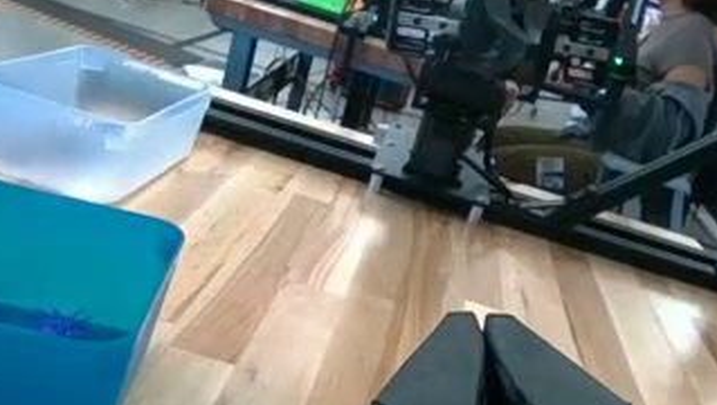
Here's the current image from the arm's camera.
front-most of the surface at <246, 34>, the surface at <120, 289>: the surface at <120, 289>
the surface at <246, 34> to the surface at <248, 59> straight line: 8.7 centimeters
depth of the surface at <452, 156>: 74.9 centimeters
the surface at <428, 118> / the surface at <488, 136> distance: 6.7 centimeters
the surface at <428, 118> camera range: 74.7 centimeters
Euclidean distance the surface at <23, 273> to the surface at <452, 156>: 45.1 centimeters
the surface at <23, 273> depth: 40.3 centimeters
